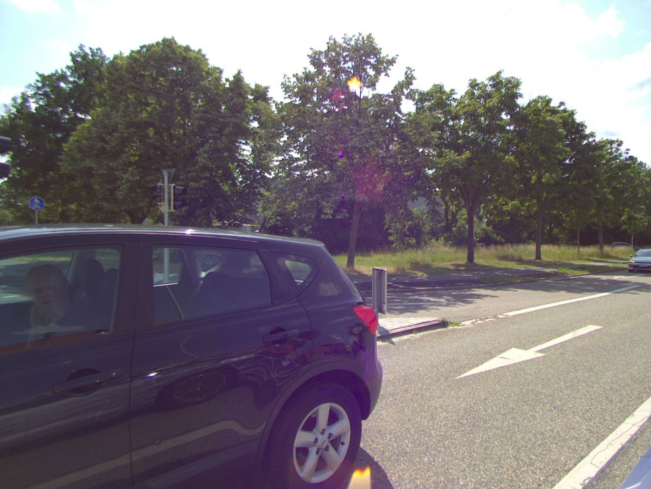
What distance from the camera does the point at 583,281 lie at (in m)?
17.6

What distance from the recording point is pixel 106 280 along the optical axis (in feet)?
8.82

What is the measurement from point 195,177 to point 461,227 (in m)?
38.3

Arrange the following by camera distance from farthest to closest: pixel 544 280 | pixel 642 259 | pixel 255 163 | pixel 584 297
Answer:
pixel 642 259
pixel 255 163
pixel 544 280
pixel 584 297

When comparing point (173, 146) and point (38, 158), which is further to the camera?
point (38, 158)

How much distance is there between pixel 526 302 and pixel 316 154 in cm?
1154

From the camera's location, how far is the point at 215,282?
3164 millimetres

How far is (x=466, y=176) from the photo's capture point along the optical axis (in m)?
20.5

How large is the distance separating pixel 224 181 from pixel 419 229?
29181 millimetres

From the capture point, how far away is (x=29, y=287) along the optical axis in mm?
1926

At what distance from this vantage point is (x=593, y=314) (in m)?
8.67

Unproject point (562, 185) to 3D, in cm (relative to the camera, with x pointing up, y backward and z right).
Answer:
(417, -2896, 1732)

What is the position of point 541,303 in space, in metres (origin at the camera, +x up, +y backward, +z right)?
(-1.50, -10.57, 5.75)

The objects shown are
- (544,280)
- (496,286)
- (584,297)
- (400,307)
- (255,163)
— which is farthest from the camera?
(255,163)

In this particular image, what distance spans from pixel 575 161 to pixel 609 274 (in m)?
11.5

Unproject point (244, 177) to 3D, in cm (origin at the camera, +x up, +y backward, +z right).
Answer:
(348, -2208, -433)

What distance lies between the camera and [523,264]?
2615 centimetres

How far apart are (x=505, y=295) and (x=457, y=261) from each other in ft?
49.5

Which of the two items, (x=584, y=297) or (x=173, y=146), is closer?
(x=584, y=297)

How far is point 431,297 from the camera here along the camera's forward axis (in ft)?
38.8

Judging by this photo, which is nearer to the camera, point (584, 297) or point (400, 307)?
point (400, 307)

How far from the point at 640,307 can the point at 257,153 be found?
19.2m

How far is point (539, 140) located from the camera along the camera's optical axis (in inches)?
942
